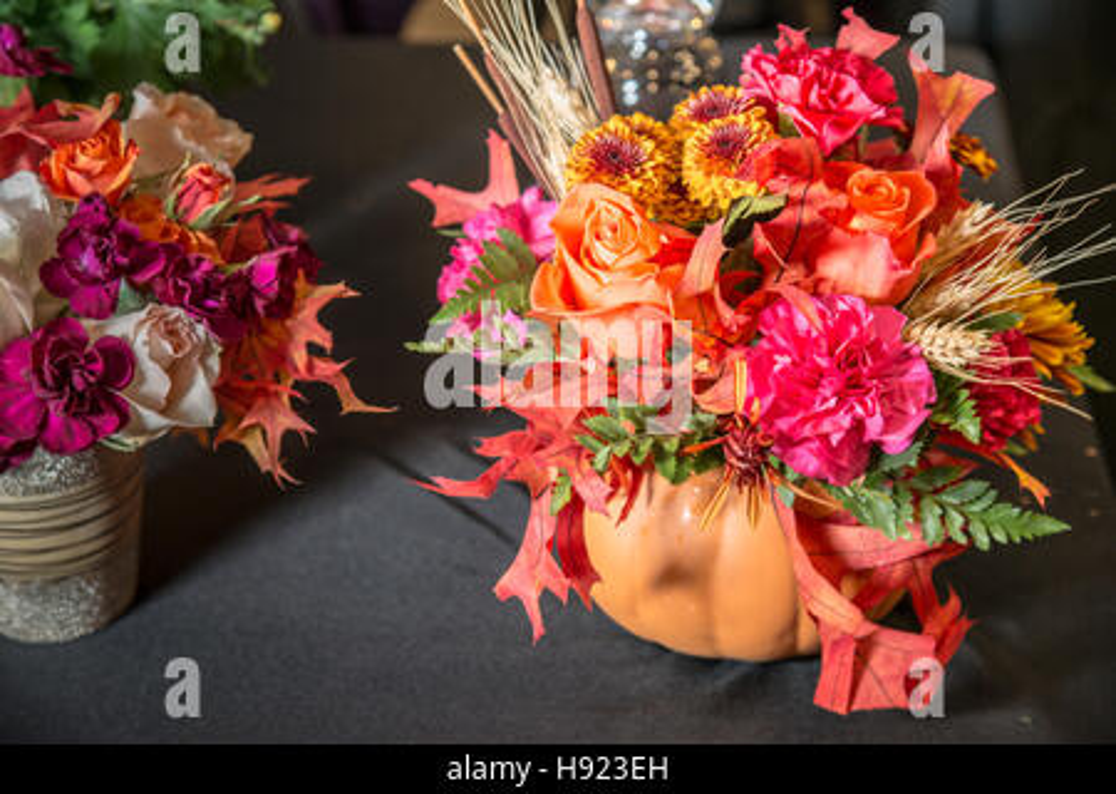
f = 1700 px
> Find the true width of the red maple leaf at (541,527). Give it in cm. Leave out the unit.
8.3
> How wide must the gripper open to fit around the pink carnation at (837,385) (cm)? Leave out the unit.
7.3
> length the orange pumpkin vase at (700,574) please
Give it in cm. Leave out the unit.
14.0
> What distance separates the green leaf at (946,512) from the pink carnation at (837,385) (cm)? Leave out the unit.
8.4
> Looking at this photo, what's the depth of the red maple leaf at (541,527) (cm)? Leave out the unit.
75.7
